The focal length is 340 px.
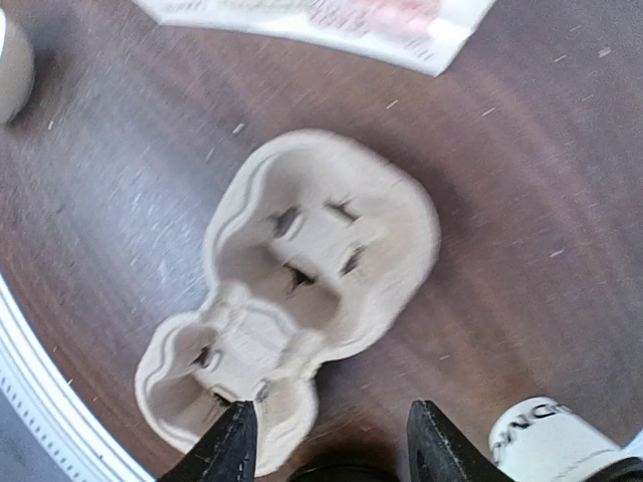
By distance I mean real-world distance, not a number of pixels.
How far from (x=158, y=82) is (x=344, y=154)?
6.07 inches

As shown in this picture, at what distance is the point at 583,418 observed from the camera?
0.674ft

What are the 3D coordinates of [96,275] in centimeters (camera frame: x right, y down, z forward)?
(-17.7, 2.8, 22.1)

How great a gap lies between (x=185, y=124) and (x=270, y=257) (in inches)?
4.22

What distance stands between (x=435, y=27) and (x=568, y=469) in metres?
0.245

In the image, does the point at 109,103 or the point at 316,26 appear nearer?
the point at 316,26

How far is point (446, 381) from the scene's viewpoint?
0.689ft

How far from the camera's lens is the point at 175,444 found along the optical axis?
179 mm

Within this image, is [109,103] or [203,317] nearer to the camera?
[203,317]

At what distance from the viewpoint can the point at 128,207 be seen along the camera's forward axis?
214mm

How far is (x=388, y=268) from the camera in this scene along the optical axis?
171mm

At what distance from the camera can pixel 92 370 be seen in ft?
0.749

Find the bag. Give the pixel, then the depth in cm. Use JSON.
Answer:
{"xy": [332, 18], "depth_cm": 16.5}

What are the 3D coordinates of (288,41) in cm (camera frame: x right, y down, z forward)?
(-2.5, -13.0, 19.9)

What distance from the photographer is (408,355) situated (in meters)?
0.210

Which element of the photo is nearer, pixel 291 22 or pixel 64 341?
pixel 291 22

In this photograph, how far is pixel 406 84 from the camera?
0.196 metres

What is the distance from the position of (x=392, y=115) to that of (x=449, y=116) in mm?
37
